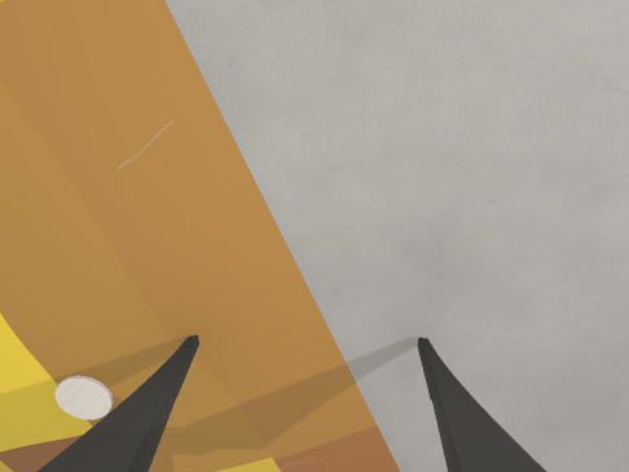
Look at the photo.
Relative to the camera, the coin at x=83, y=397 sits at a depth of 17.2 cm.
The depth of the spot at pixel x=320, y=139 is 12.9 cm.
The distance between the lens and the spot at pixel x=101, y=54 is 12.1 cm.
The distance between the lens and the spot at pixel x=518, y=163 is 12.9 cm.
